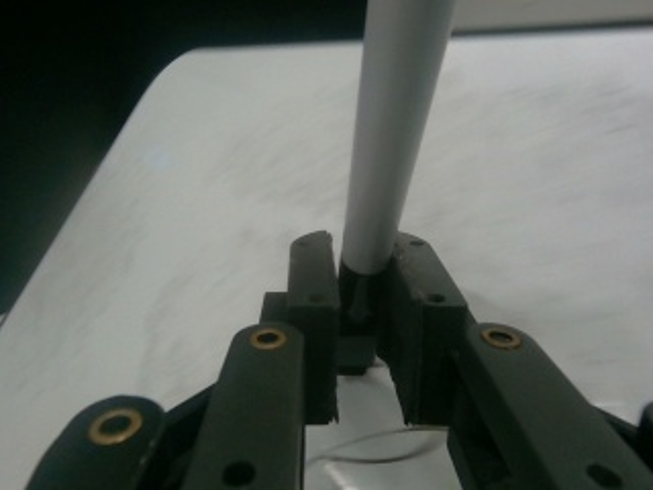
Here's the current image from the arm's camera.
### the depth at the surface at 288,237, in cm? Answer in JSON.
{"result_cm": 15.8}

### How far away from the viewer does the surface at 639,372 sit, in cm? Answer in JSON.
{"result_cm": 8.9}

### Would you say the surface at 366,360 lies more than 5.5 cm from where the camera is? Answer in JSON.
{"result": true}

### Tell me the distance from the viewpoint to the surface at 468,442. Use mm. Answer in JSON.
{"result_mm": 69}

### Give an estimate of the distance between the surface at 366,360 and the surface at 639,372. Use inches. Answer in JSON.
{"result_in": 2.1}

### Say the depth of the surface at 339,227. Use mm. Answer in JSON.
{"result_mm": 141}

